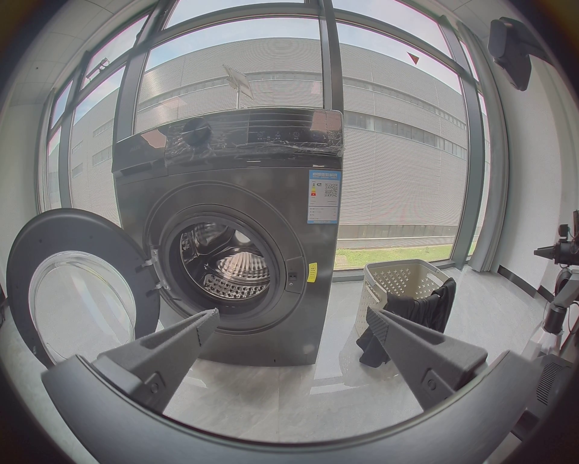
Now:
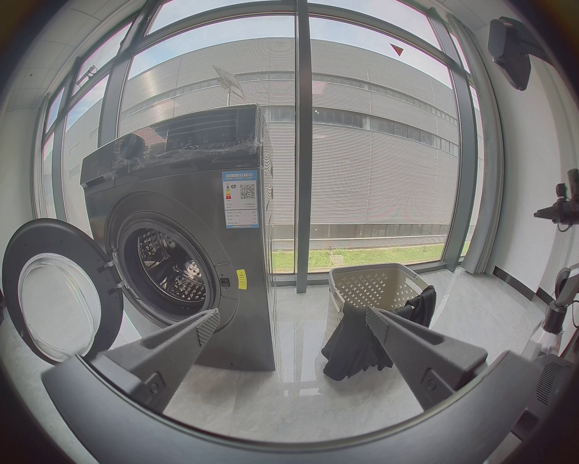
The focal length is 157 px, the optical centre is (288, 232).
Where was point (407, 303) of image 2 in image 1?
[433, 292]
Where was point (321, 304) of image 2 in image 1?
[346, 299]
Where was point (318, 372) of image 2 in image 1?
[351, 363]
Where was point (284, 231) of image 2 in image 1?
hidden
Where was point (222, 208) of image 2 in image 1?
[305, 204]
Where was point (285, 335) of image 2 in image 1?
hidden
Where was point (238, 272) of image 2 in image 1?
[310, 265]
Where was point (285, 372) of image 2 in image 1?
[319, 366]
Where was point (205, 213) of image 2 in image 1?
[287, 208]
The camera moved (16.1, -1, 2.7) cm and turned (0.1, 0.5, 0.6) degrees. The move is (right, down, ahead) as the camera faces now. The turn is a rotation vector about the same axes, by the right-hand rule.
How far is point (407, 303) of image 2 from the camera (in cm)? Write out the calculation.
In image 1: (433, 292)
Lens distortion: too large to triangulate
Depth ≈ 44.0 cm
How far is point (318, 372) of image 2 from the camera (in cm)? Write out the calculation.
In image 1: (351, 363)
Lens distortion: too large to triangulate
Depth ≈ 50.2 cm
